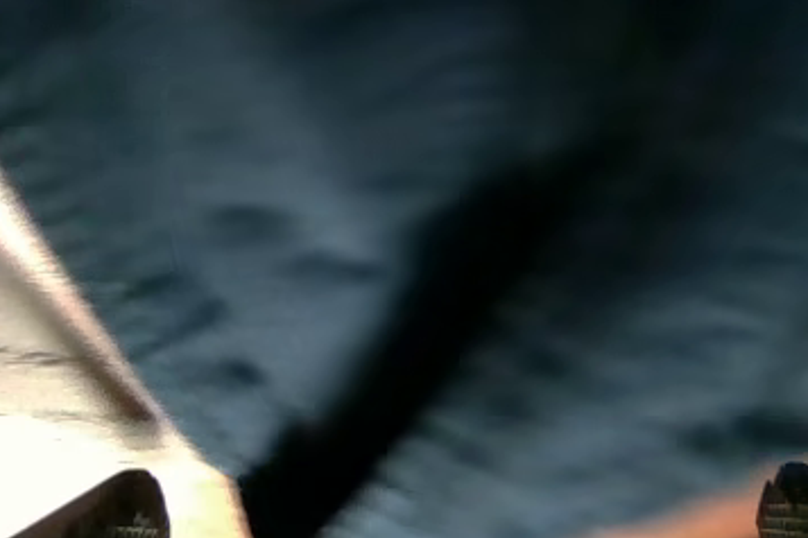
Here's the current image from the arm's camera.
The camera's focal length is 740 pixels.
[request] how far do the fingers have to go forward to get to the navy garment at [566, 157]
Answer in a sentence.
[reply] The approach-axis offset between the TCP and the navy garment is 0.8 centimetres.
[request] you need to point at the navy garment - up or down in your camera picture? Answer in a sentence.
[reply] In my own camera frame, to point at the navy garment I have to go up.
[request] Relative to my fingertips, how far to the side is the navy garment? Answer in a sentence.
[reply] In the left-right direction, the navy garment is displaced from the claw by 1.2 centimetres to the right.
